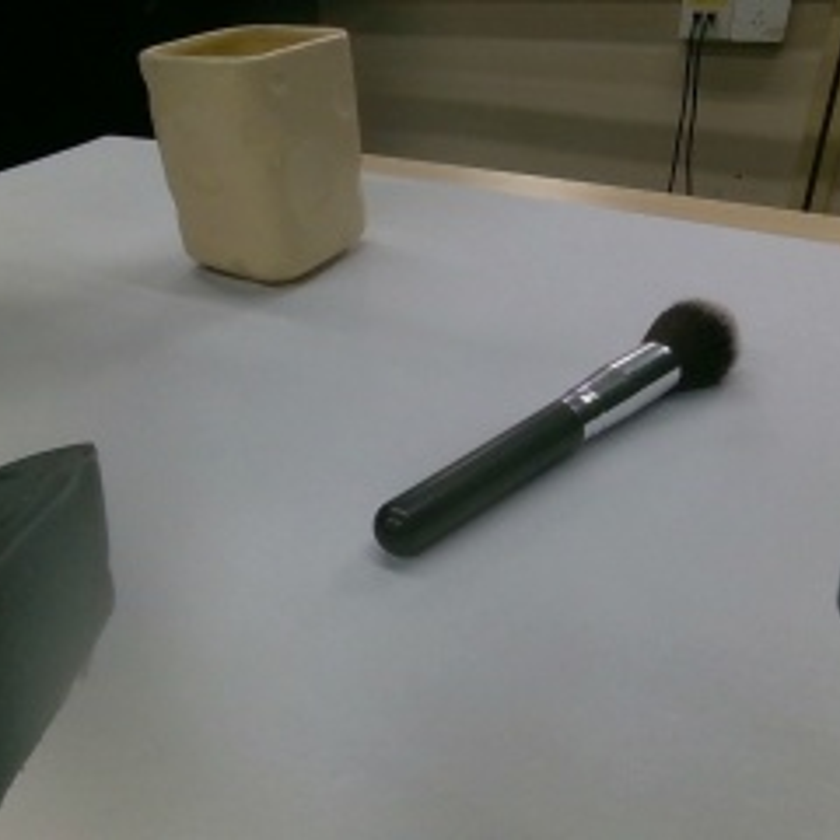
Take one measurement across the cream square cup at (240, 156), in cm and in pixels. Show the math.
Physical size ≈ 9.5 cm
Edges: (167, 166), (358, 142)
Apparent size = sqrt((358 - 167)^2 + (166 - 142)^2) = 193 px
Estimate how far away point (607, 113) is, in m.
1.47
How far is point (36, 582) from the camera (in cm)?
7.3
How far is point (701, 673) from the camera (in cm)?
18.6
